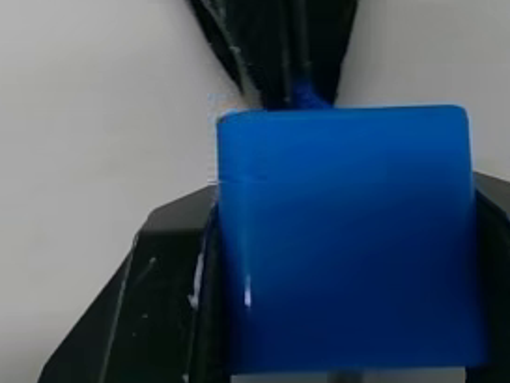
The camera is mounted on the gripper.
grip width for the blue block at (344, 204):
27 mm.
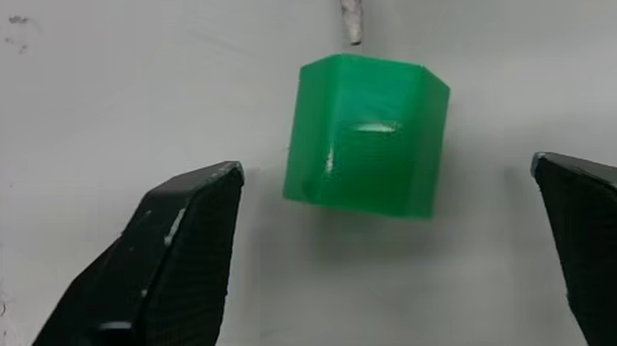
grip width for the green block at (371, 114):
30 mm.
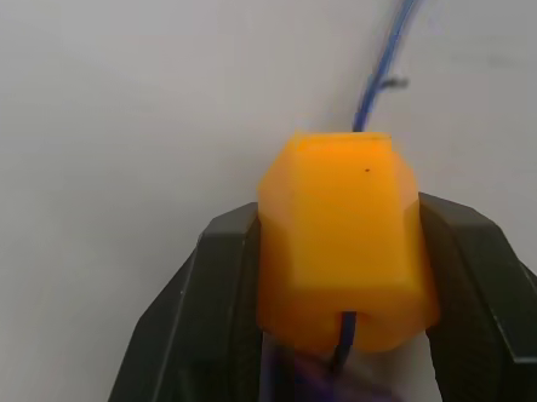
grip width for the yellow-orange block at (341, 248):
28 mm.
